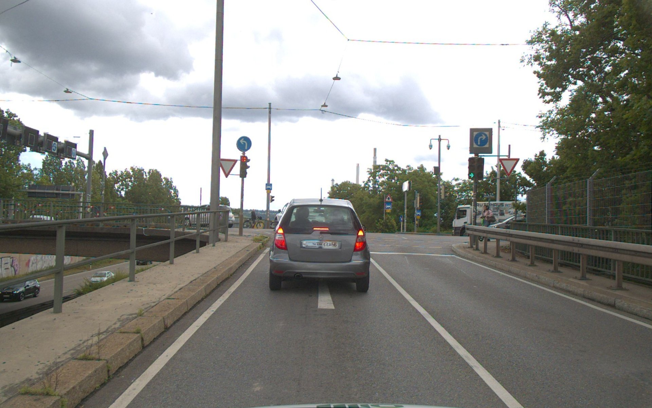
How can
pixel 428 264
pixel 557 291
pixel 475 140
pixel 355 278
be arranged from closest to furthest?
pixel 355 278 < pixel 557 291 < pixel 428 264 < pixel 475 140

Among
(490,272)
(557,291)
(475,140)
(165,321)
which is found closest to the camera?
(165,321)

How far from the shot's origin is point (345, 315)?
7390mm

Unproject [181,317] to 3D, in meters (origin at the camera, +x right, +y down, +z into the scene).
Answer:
(-1.84, 1.37, 6.72)

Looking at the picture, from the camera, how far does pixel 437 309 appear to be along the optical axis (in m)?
8.17

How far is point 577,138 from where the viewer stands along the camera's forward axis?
58.0 ft

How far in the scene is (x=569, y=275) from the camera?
1152cm

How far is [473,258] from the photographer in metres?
16.8

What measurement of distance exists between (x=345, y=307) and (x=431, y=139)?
29.9 meters

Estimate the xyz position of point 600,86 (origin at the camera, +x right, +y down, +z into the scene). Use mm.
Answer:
(10246, -4143, 20863)

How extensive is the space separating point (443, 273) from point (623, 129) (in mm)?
7505

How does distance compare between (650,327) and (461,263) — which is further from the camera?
(461,263)

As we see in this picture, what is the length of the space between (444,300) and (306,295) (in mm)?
2273

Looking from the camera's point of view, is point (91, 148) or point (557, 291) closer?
point (557, 291)

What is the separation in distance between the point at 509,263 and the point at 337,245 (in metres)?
6.87

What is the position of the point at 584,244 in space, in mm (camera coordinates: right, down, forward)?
(5120, 840, 11080)

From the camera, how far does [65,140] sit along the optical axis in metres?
41.7

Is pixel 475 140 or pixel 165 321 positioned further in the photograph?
pixel 475 140

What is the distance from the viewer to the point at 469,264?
1521cm

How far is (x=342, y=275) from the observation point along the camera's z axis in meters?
8.92

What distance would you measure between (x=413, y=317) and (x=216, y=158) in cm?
1246

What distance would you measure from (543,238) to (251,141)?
42.5ft

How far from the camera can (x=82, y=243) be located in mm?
24817
